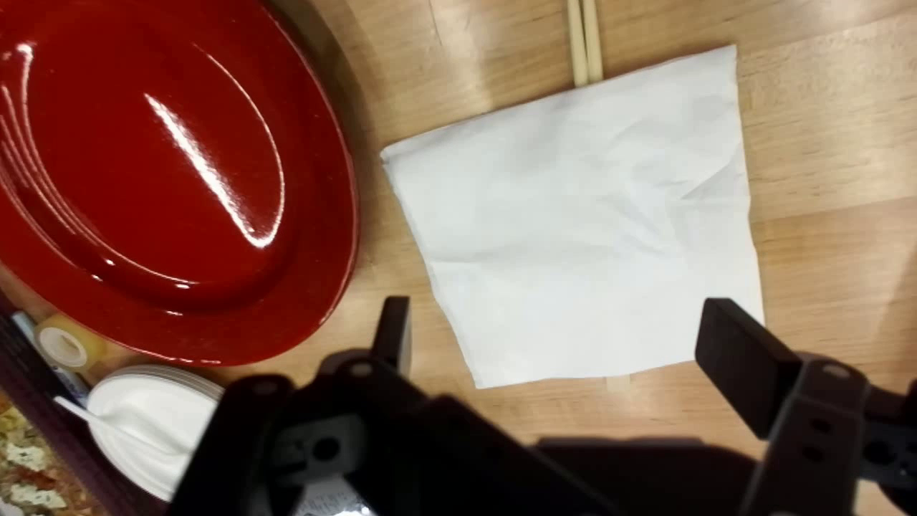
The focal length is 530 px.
> To pick up the square white napkin, how wide is it across?
(A) 0.334 meters (B) 0.168 meters
(B) 0.168 meters
> checking depth order, the shiny red plate or the square white napkin nearer the camera?
(A) the shiny red plate (B) the square white napkin
(B) the square white napkin
